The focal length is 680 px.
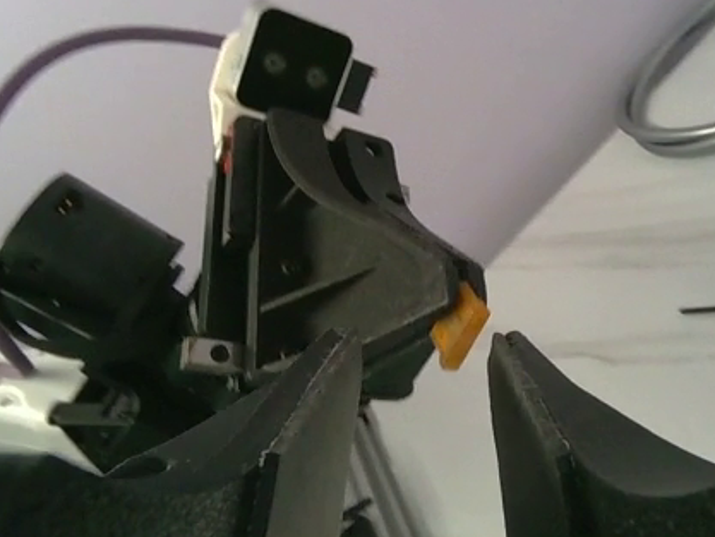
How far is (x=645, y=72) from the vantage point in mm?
743

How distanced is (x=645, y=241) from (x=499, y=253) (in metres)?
0.23

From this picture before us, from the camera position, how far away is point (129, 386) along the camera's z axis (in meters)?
0.33

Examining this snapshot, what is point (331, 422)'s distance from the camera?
0.355 feet

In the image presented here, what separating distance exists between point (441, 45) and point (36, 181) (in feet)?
1.39

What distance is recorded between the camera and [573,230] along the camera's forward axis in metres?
0.68

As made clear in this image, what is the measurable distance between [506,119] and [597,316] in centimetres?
28.3

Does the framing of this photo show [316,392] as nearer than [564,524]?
No

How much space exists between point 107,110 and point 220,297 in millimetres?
501

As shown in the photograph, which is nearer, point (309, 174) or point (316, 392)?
point (316, 392)

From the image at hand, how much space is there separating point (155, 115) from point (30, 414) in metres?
0.39

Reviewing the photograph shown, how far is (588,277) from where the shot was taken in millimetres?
612

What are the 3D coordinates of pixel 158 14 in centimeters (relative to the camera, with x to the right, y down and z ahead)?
(-18.3, -23.6, 64.6)

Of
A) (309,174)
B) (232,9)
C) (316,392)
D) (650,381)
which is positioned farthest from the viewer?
(232,9)

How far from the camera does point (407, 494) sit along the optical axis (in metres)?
0.61

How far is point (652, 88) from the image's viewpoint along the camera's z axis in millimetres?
738

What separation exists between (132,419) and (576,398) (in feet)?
0.89

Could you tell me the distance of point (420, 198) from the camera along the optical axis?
0.76 m

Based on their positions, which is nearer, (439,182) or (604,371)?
(604,371)

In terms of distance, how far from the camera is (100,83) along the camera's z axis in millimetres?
659

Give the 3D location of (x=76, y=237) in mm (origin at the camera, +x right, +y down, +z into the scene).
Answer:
(-112, -12, 284)

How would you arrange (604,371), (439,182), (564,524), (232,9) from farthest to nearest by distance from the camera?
(439,182), (232,9), (604,371), (564,524)

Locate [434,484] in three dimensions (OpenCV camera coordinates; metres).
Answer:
(0.069, 0.191, 0.593)
